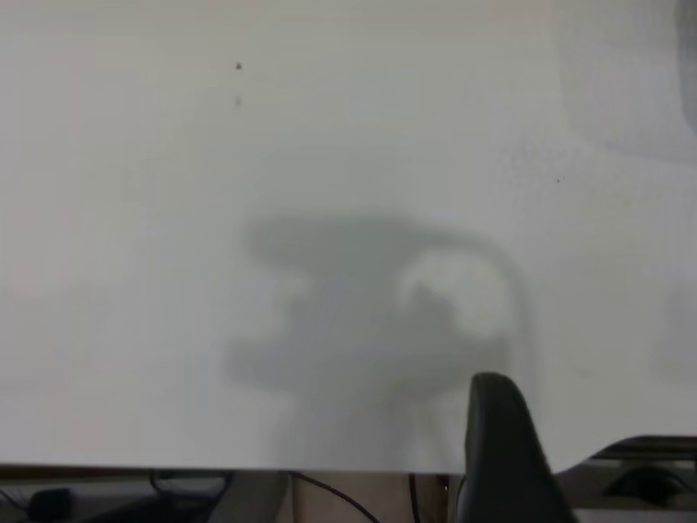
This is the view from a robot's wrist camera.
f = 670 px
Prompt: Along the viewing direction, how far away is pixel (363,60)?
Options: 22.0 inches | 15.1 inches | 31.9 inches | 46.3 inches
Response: 15.1 inches

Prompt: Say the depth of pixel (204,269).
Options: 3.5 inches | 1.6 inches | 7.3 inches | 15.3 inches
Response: 15.3 inches

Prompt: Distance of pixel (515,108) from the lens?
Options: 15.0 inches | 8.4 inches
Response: 15.0 inches

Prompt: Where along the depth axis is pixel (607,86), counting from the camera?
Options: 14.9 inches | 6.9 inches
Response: 14.9 inches

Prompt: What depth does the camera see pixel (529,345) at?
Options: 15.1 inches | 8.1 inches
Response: 15.1 inches

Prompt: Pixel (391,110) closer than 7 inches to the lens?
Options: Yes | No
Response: No

